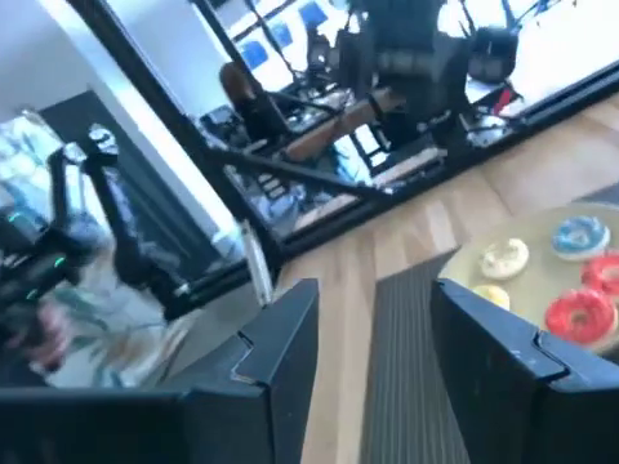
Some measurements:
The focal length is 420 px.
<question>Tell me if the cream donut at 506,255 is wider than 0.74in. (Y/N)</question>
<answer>Y</answer>
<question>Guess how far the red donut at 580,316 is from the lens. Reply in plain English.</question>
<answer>The range from the camera to the red donut at 580,316 is 12.0in.</answer>
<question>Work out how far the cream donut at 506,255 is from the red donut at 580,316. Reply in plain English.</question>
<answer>The distance separating the cream donut at 506,255 and the red donut at 580,316 is roughly 4.5in.</answer>
